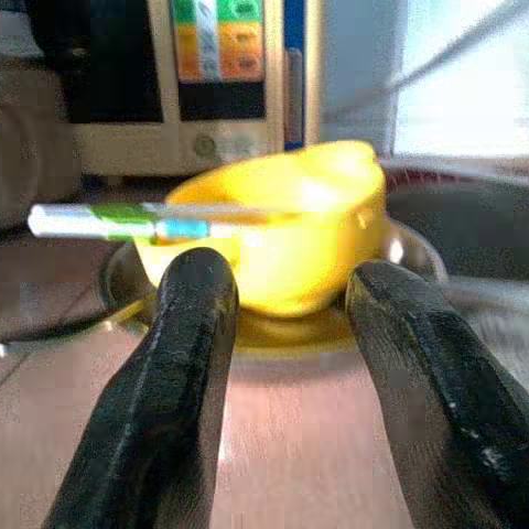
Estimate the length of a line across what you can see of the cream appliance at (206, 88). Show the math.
Actual span ≈ 20.2 cm
Endpoints: (65, 88), (319, 88)
Span in the image = 319 - 65 = 254 px
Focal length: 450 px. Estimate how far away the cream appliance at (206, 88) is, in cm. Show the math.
Distance from the camera = focal length * actual span / span in the image = 450 * 20.2 / 254 = 35.8 cm
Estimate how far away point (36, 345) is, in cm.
13.7
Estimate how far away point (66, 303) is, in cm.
23.2
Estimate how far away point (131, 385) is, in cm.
6.2
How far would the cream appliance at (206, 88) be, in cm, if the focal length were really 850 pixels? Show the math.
Distance from the camera = focal length * actual span / span in the image = 850 * 20.2 / 254 = 67.6 cm
